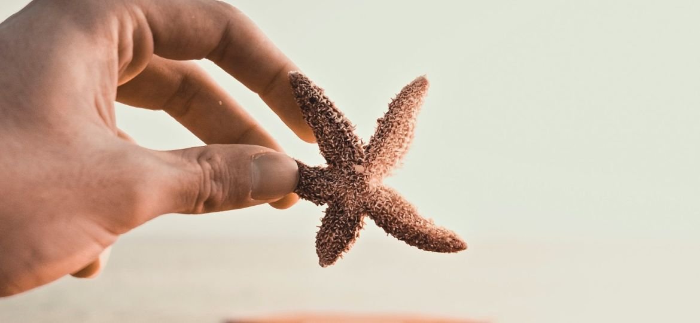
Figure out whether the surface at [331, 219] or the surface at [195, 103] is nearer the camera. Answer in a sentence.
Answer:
The surface at [331, 219] is in front.
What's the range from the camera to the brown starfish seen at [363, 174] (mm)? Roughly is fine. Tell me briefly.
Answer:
Somewhere near 250 mm.
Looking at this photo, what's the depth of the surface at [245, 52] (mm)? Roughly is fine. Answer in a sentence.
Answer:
It's 266 mm away.
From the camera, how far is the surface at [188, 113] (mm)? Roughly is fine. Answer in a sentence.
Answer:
The depth is 302 mm.
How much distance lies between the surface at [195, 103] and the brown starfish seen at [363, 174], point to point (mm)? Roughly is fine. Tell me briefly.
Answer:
About 82 mm, straight-line.
